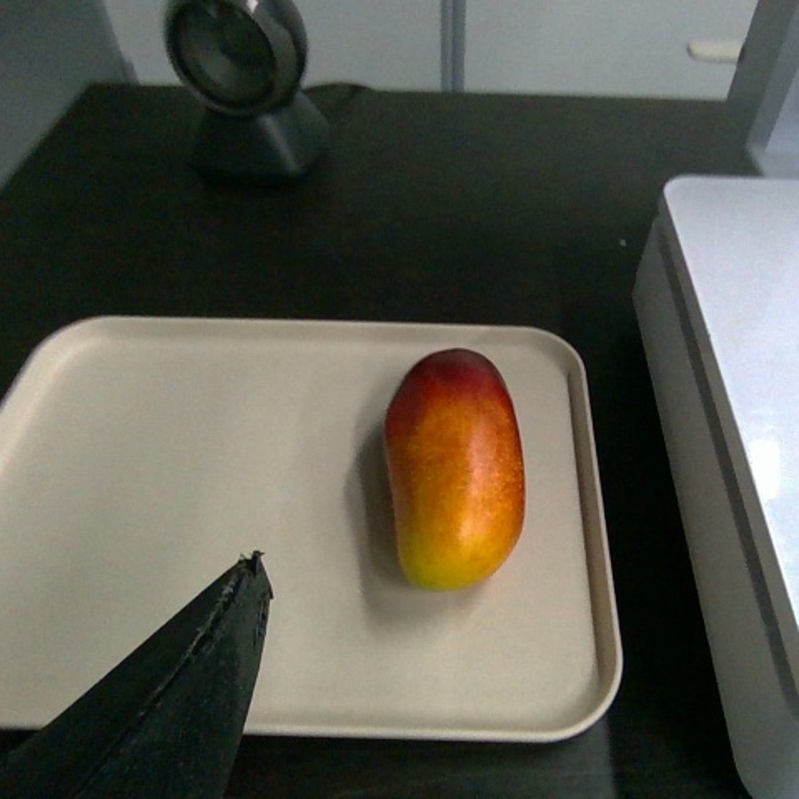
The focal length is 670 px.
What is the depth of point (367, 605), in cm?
28.4
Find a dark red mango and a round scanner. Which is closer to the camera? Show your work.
Dark red mango: pixel (453, 468), depth ~ 26.8 cm
Round scanner: pixel (248, 77), depth ~ 45.0 cm
Depths: 26.8 < 45.0
Closer: dark red mango
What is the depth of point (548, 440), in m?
0.34
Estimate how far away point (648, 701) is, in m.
0.26
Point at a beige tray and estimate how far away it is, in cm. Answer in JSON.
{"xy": [175, 485], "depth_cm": 32.2}
